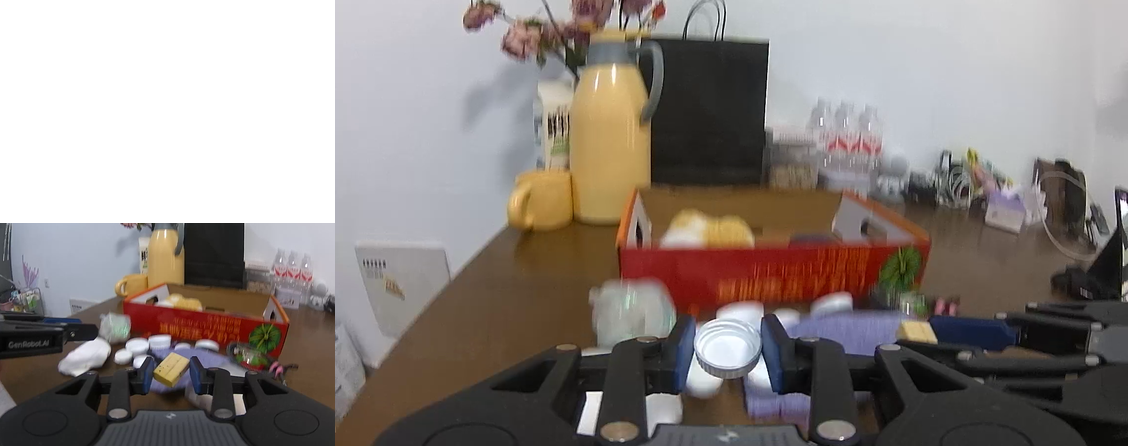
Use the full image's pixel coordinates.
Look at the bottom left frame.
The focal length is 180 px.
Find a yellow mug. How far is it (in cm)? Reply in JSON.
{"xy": [130, 284], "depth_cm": 64.4}
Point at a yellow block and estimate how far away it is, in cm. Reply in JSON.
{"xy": [171, 369], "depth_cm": 11.9}
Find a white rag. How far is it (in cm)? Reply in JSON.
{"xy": [83, 358], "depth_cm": 26.9}
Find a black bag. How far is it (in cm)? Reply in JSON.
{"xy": [214, 251], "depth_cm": 65.8}
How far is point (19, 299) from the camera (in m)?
1.252
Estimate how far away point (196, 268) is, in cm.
71.0
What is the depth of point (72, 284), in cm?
121.4
